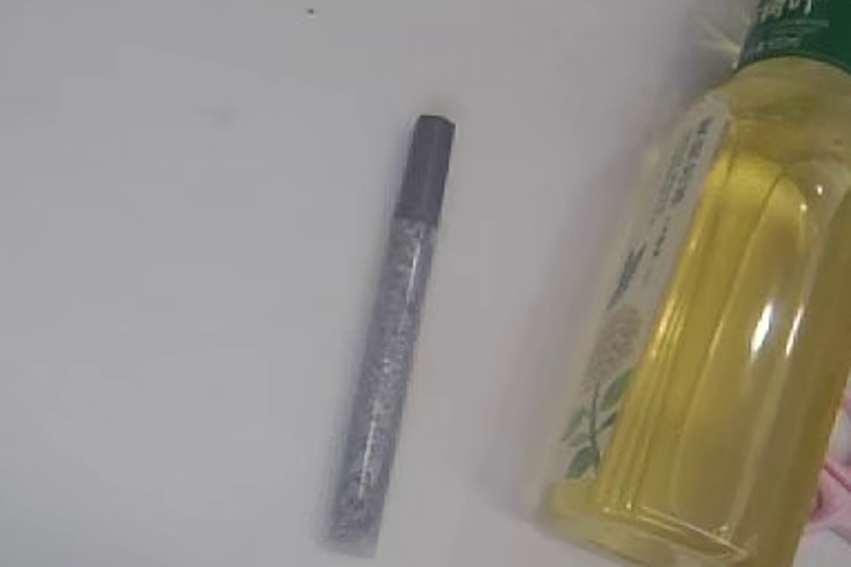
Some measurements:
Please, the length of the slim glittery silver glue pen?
around 12.8 cm
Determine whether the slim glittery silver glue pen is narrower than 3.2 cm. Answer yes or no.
yes
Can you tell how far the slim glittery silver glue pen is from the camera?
around 30.5 cm
